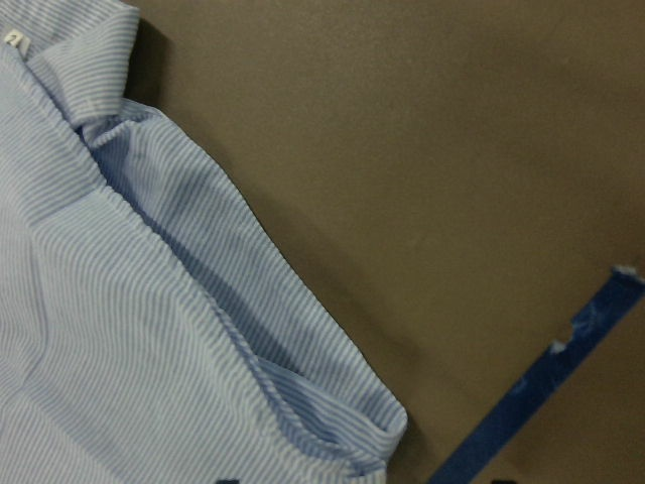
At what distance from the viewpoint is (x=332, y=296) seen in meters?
0.169

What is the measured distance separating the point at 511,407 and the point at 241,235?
4.35 inches

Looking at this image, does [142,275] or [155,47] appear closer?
[142,275]

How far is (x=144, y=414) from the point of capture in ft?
0.571

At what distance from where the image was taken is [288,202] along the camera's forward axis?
0.577 feet

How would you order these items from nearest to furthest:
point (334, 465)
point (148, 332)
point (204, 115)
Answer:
point (334, 465) → point (148, 332) → point (204, 115)

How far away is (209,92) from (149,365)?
109 millimetres

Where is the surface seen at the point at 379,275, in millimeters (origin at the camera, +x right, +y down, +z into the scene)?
(19, 12, 162)

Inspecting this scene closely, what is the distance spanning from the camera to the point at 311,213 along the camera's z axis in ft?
0.565

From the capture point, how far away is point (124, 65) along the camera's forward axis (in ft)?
0.623

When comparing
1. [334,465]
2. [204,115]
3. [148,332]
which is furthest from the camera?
[204,115]

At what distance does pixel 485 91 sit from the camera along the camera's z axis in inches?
5.92

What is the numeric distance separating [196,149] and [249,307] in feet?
0.216

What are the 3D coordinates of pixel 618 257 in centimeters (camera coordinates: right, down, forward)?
(8.6, 0.5, 13.6)

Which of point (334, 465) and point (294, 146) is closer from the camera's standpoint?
point (334, 465)

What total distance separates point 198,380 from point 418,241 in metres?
0.090

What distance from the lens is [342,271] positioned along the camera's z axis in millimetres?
167

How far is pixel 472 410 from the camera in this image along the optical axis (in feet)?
0.491

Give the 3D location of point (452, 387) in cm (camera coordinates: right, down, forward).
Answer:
(4.2, 4.8, 15.2)

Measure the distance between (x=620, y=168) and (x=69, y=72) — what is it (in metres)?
0.208

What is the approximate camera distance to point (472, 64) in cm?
15.2

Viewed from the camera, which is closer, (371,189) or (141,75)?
(371,189)

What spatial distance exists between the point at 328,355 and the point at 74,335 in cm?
10.1
